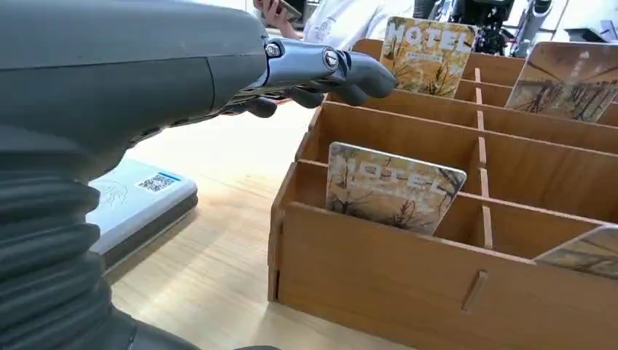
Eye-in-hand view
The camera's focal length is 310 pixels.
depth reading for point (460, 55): 0.18 m
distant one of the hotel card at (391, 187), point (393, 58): point (393, 58)
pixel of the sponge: not in this picture
